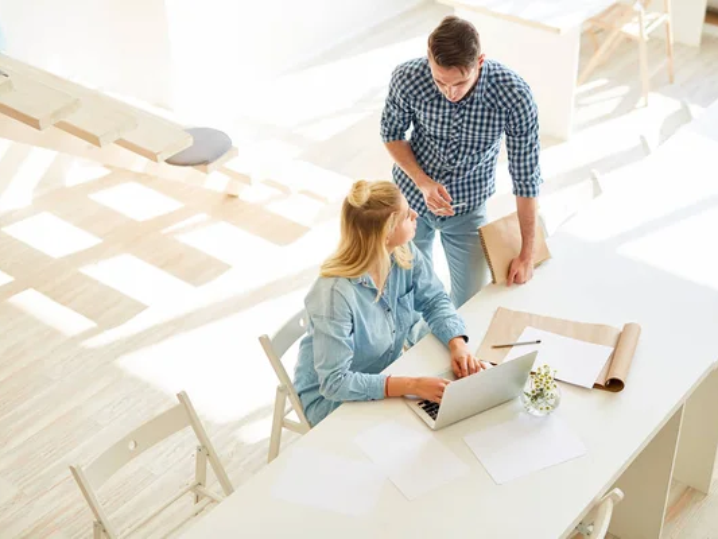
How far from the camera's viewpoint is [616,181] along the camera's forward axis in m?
4.02

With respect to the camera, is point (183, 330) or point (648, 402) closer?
point (648, 402)

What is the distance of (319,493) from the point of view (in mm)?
2704

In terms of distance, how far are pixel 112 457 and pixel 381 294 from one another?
3.06 ft

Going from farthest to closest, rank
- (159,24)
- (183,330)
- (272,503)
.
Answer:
1. (159,24)
2. (183,330)
3. (272,503)

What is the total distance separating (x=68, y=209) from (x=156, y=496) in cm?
214

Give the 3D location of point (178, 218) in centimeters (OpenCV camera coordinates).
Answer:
(-95, -27, 541)

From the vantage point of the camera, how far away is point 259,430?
13.6ft

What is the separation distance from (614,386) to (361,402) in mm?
734

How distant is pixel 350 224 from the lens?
2992 millimetres

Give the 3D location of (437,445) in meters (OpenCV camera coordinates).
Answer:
(0.21, 0.48, 2.84)

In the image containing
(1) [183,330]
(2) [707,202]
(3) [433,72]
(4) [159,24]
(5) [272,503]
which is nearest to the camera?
(5) [272,503]

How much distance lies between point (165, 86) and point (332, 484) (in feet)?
12.6

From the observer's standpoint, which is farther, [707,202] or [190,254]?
[190,254]

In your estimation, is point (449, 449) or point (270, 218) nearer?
point (449, 449)

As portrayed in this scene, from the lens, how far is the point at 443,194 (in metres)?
3.46

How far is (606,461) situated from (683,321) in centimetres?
70

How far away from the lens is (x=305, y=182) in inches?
214

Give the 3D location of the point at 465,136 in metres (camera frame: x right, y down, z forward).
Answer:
(0.35, -0.44, 3.43)

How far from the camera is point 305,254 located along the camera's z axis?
514 centimetres

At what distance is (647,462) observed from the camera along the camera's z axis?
10.9 ft

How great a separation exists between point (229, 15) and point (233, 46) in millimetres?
205

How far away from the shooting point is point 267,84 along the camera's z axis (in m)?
6.70
